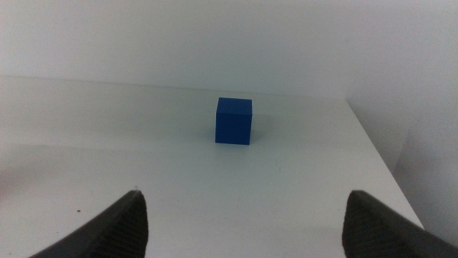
Query: Set the gripper width for the blue cube: how wide is it? [cm]
Result: 5.0
